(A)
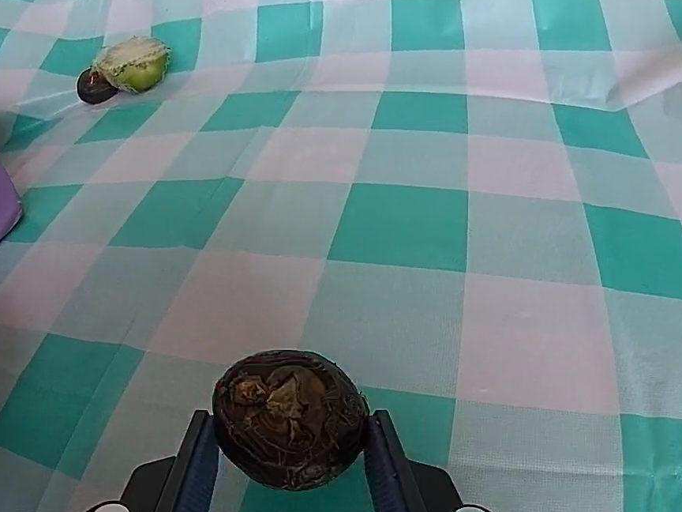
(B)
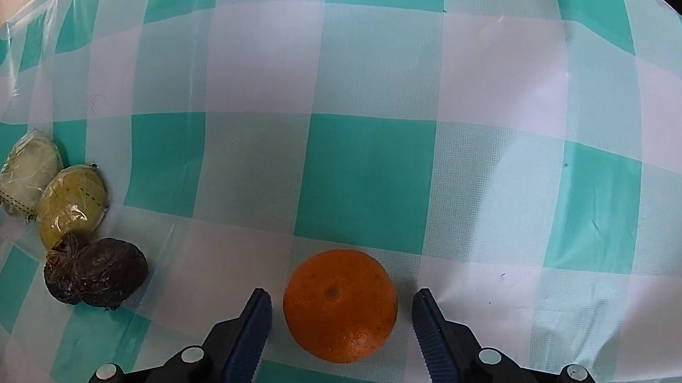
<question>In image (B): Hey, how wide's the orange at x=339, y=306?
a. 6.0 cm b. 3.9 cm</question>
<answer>b.</answer>
